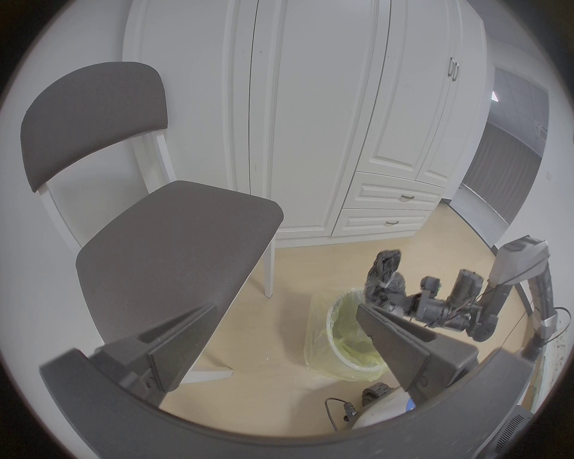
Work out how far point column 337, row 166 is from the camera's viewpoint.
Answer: Depth: 0.534 m.
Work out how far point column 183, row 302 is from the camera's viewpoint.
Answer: Depth: 0.162 m.
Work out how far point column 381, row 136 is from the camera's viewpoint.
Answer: Depth: 0.468 m.
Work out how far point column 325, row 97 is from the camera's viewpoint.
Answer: Depth: 0.364 m.
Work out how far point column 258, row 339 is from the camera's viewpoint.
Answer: Depth: 0.483 m.
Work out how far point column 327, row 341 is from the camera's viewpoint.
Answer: Depth: 0.310 m.
